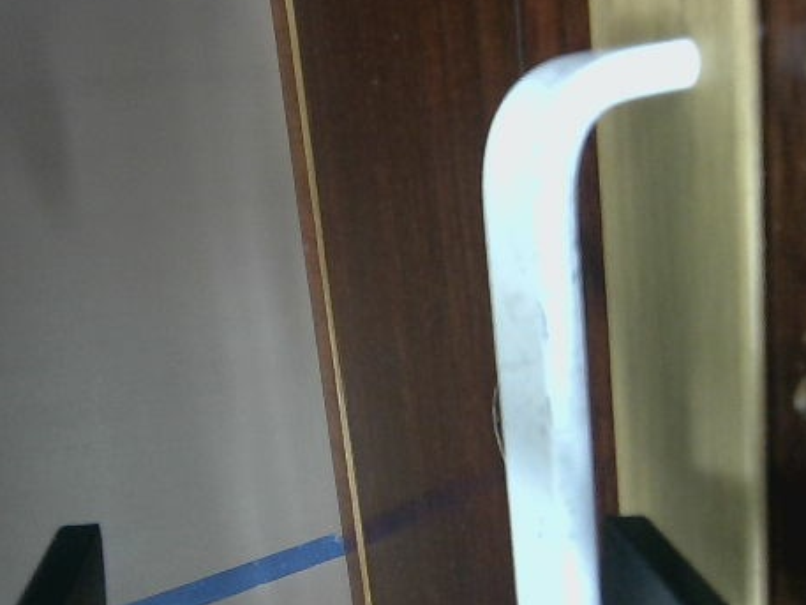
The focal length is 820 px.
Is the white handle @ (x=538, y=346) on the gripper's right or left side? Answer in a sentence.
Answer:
Relative to my fingers, the white handle @ (x=538, y=346) is on my right.
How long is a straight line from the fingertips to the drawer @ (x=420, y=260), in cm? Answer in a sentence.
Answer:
The Euclidean distance from the gripper fingertips to the drawer @ (x=420, y=260) is 8.0cm.
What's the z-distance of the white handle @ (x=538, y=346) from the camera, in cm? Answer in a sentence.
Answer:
The picture puts the white handle @ (x=538, y=346) at a depth of 12.3cm.
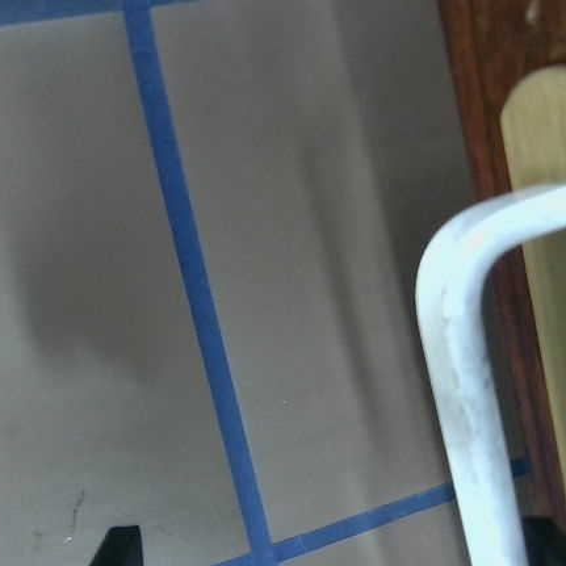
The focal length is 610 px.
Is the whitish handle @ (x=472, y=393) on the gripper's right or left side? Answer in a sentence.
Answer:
Relative to my fingers, the whitish handle @ (x=472, y=393) is on my right.
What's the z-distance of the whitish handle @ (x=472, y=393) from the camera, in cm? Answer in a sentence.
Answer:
The picture puts the whitish handle @ (x=472, y=393) at a depth of 13.3cm.
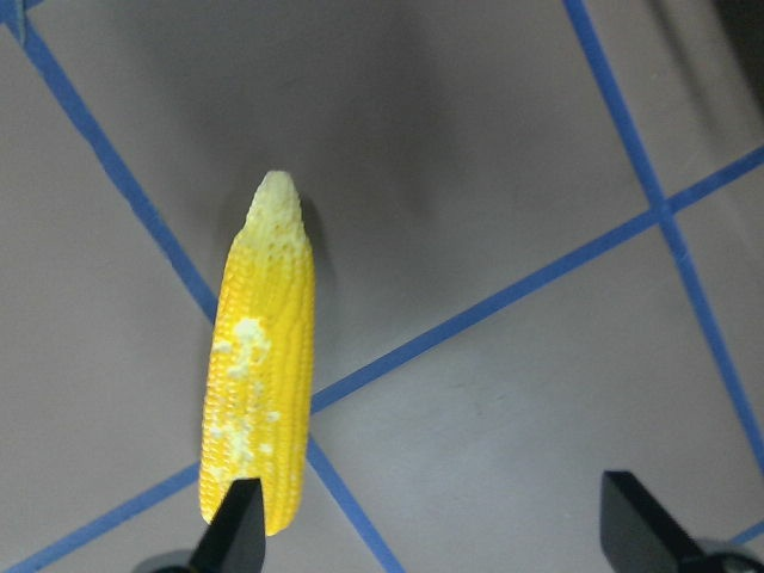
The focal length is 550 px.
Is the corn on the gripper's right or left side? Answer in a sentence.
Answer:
Relative to my fingers, the corn is on my left.
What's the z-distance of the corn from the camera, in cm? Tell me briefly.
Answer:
The picture puts the corn at a depth of 25.9cm.
